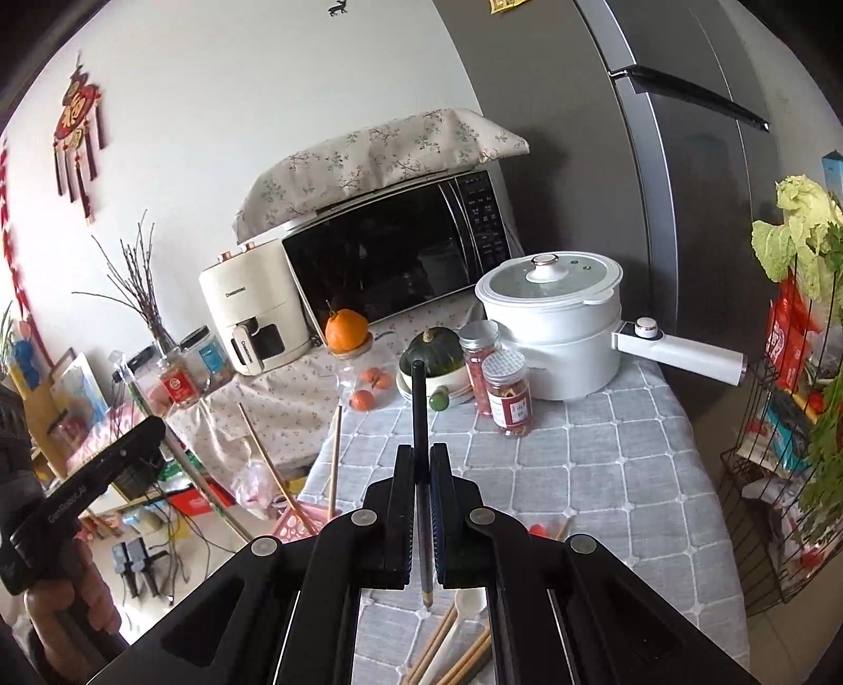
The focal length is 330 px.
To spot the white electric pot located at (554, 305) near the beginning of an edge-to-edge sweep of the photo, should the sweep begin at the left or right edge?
right
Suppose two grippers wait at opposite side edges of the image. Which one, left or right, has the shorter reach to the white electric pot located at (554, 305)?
right
